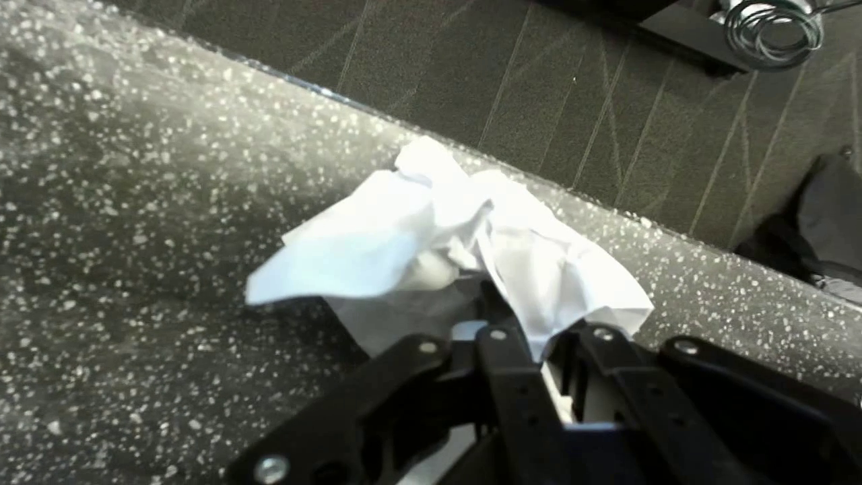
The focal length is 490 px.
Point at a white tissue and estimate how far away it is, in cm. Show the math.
Position in the image: (432, 224)
Opposite edges: (316, 216), (633, 278)
Size in the image = sqrt((633 - 316)^2 + (278 - 216)^2) = 323 px
Physical size ≈ 9.8 cm
Depth = focal length * physical size / size in the image = 490 * 9.8 / 323 = 14.9 cm
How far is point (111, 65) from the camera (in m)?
0.153
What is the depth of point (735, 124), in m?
1.117
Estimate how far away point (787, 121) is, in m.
1.136
